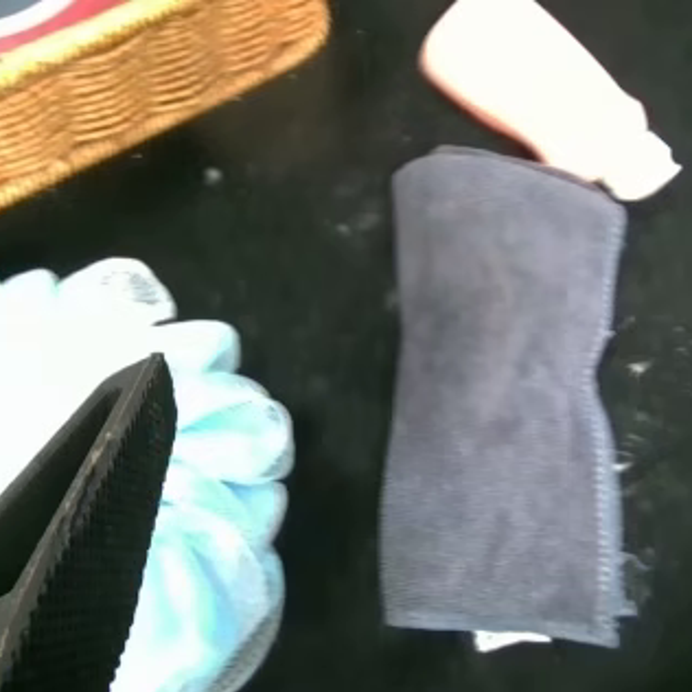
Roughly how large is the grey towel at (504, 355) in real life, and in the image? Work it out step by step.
Physical span ≈ 17.2 cm
Endpoints: (504, 158), (504, 629)
Span in the image = 629 - 158 = 471 px
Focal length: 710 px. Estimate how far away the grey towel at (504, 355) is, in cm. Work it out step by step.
Distance from the camera = focal length * physical span / span in the image = 710 * 17.2 / 471 = 25.9 cm
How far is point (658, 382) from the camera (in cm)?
29.9
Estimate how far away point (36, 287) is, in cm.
19.2
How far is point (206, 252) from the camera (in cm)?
27.9
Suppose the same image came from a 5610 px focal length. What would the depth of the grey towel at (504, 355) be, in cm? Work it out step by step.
Distance from the camera = focal length * physical span / span in the image = 5610 * 17.2 / 471 = 204.9 cm
